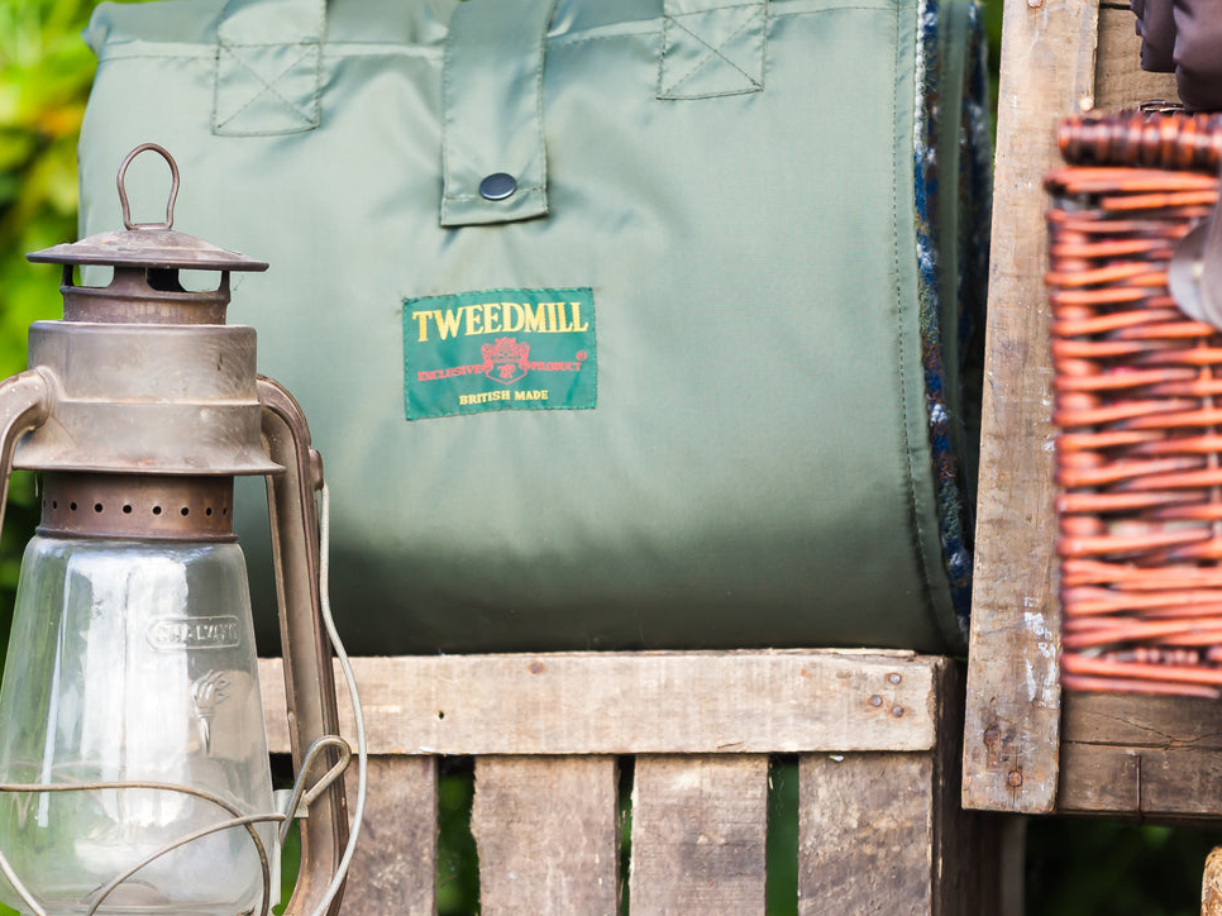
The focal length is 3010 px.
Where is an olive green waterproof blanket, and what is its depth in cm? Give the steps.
Location: (592, 284)
Endpoints: (95, 79), (965, 452)
Span in the image = √((965 - 95)² + (452 - 79)²) = 947 px
Real span ≈ 42.9 cm
Distance = focal length × real span / span in the image = 3010 × 42.9 / 947 = 136.4 cm
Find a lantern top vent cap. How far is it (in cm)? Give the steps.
Location: (147, 238)
Endpoints: (29, 253), (263, 262)
Span in the image = √((263 - 29)² + (262 - 253)²) = 234 px
Real span ≈ 9.5 cm
Distance = focal length × real span / span in the image = 3010 × 9.5 / 234 = 122.2 cm
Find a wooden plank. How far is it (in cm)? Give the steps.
Location: (639, 705)
Endpoints: (266, 700), (940, 693)
Span in the image = √((940 - 266)² + (700 - 693)²) = 674 px
Real span ≈ 30.9 cm
Distance = focal length × real span / span in the image = 3010 × 30.9 / 674 = 138.0 cm
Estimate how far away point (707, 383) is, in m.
1.341
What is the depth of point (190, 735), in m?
1.262
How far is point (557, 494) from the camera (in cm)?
135.2
